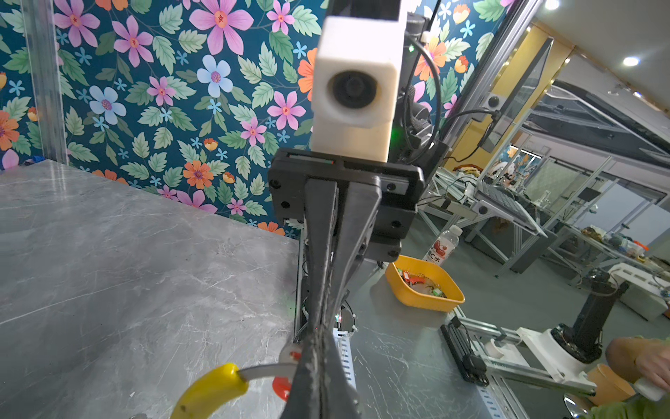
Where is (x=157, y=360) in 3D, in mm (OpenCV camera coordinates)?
(-258, 220, 370)

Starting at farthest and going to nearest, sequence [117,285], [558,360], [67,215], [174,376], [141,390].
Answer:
1. [558,360]
2. [67,215]
3. [117,285]
4. [174,376]
5. [141,390]

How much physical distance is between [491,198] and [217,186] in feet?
2.665

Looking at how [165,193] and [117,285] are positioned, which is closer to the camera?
[117,285]

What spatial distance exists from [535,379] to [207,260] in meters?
0.949

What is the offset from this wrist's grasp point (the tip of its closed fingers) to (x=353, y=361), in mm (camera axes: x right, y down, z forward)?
(69, 246, 404)

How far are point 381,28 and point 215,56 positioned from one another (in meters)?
0.648

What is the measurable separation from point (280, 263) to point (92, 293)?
1.220 feet

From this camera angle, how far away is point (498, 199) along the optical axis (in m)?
0.675

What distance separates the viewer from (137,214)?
58.7 centimetres

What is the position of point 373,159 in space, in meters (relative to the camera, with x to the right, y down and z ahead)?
(0.039, -0.036, 0.175)

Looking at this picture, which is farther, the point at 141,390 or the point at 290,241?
the point at 290,241

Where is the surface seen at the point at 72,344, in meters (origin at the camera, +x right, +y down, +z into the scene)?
(-0.368, 0.183, 0.344)

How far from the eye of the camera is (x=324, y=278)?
0.376 feet

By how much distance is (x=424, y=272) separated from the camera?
0.842 m

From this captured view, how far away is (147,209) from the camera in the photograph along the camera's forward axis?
615 millimetres

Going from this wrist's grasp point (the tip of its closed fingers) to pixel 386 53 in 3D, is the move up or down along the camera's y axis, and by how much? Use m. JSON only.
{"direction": "up", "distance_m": 0.106}

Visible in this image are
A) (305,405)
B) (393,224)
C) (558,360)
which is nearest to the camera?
(305,405)

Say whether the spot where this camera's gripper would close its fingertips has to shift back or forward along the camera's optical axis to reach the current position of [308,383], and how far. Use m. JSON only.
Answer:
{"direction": "back", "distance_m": 0.026}

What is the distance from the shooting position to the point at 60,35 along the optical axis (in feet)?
1.808

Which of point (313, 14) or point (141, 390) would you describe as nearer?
point (141, 390)

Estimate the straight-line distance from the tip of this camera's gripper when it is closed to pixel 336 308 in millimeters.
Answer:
22

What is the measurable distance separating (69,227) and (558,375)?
50.79 inches

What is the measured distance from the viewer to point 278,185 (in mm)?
163

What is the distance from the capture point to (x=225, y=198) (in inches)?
29.99

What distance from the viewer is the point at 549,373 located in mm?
681

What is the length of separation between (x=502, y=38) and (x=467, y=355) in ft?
2.405
